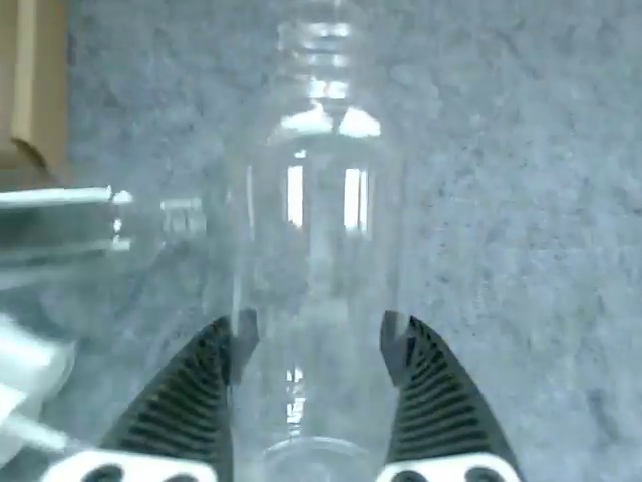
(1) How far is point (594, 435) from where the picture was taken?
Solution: 203 millimetres
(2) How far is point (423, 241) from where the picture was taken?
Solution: 214 millimetres
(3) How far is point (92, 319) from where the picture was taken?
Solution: 180 millimetres
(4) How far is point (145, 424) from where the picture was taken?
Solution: 91 millimetres
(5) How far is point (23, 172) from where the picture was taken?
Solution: 166 millimetres
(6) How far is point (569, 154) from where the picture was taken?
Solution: 243 millimetres
